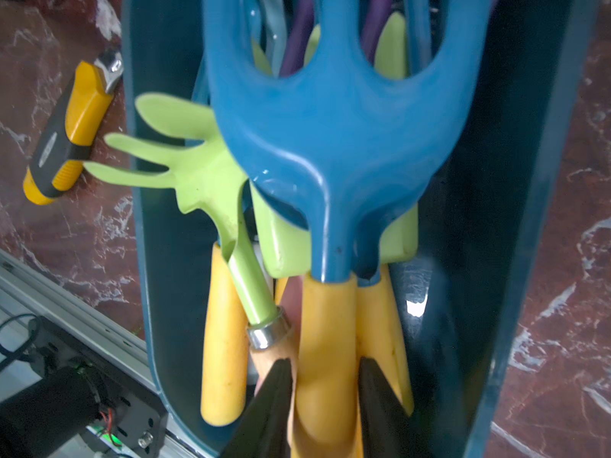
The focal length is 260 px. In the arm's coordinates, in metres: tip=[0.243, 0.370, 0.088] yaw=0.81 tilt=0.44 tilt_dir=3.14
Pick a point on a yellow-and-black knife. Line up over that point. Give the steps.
Yellow-and-black knife: pixel (68, 134)
Going straight down, the gripper lands at: (324, 372)
Error right in the picture ≈ -0.232 m
Error up in the picture ≈ 0.100 m
Picture right, in the arm's axes = (cos(yaw), sin(yaw)) = (cos(0.81), sin(0.81)) = (0.689, 0.724)
Picture up, in the arm's axes = (-sin(yaw), cos(yaw)) = (-0.724, 0.689)
Move = error right * picture right + error up * picture up = -0.232 * (0.689, 0.724) + 0.100 * (-0.724, 0.689) = (-0.232, -0.099) m
Target = tip + move = (0.243, 0.370) + (-0.232, -0.099) = (0.011, 0.271) m
Distance to move = sqrt((-0.232)^2 + (-0.099)^2) = 0.252 m
Already lined up (within 0.02 m)? 0.252 >= 0.02, so no
